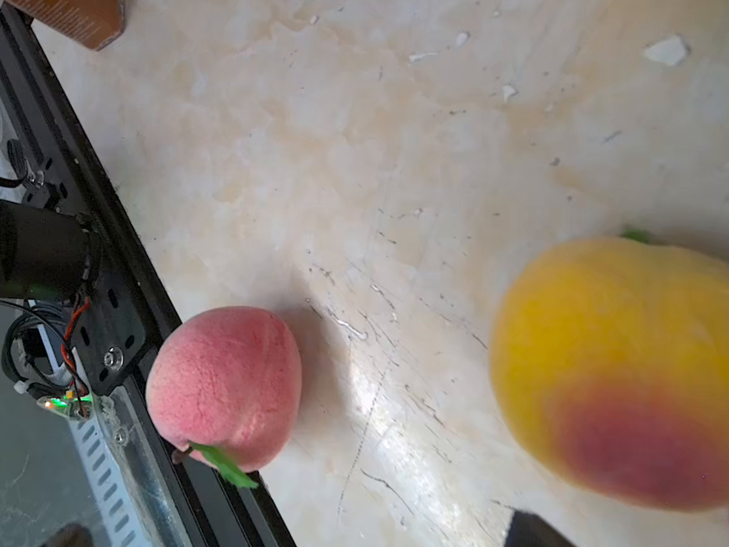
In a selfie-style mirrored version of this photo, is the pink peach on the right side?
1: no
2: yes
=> 2
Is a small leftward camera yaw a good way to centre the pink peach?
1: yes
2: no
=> 1
